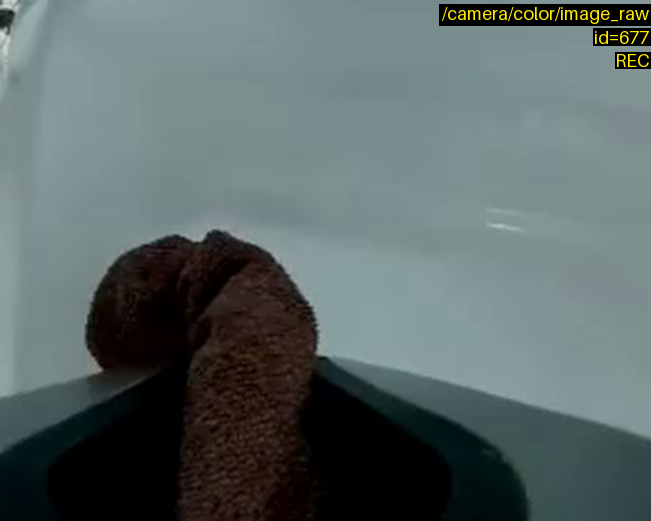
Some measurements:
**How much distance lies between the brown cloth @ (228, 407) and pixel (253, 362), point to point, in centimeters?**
0.9 cm

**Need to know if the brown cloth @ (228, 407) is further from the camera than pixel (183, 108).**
no

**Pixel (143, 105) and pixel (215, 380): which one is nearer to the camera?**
pixel (215, 380)

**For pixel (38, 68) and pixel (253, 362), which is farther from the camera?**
pixel (38, 68)

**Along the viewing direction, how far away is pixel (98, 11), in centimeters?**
9.6 cm

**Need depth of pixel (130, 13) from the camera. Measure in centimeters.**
9.7 cm

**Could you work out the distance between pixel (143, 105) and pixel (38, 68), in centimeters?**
4.9 cm

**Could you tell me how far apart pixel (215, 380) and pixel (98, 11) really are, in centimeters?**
12.7 cm

